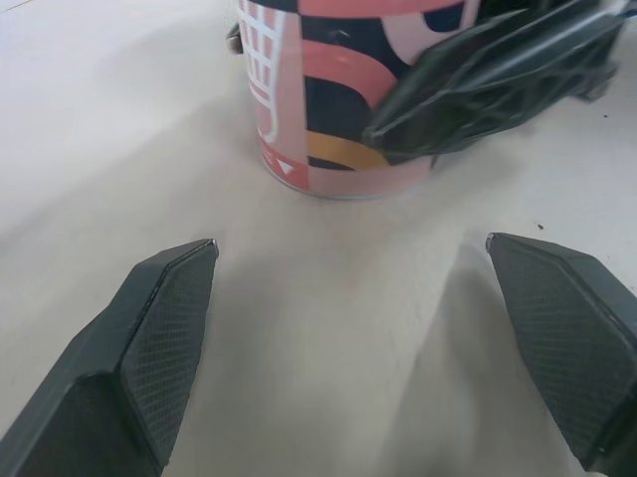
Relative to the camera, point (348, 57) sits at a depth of 9 cm.
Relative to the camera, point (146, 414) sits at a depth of 6 cm.
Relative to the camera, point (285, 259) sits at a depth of 11 cm.
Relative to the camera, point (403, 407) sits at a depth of 8 cm.
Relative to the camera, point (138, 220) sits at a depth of 12 cm.
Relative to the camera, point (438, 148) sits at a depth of 10 cm.
